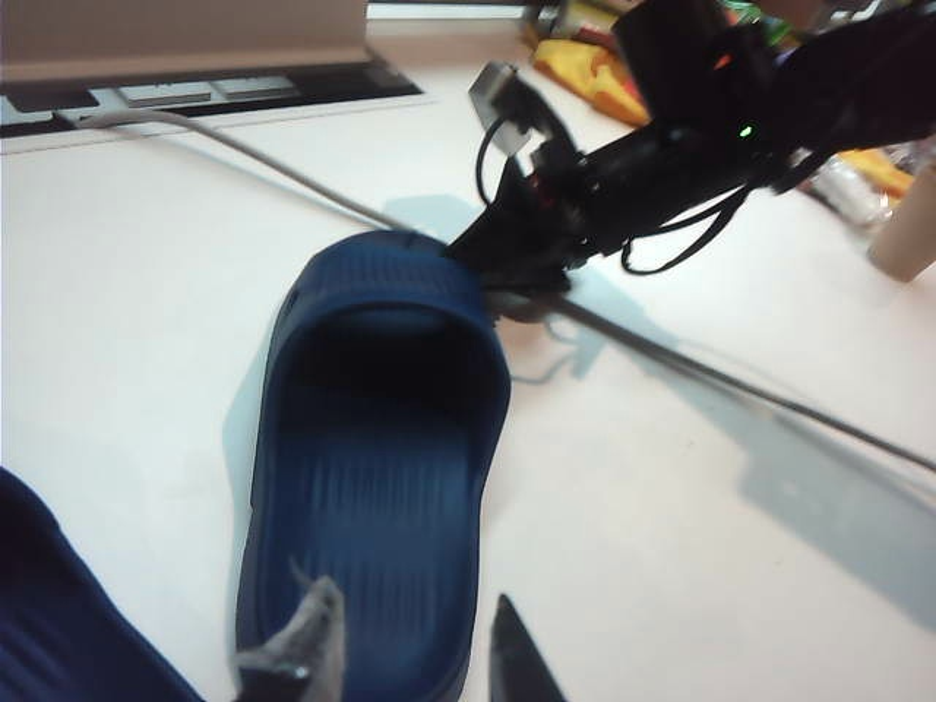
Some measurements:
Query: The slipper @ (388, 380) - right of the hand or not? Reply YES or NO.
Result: NO
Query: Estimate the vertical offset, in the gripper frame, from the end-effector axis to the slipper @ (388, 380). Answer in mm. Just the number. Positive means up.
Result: -89
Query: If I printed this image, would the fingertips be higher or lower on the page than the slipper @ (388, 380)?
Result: lower
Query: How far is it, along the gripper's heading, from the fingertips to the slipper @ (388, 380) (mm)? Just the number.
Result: 211
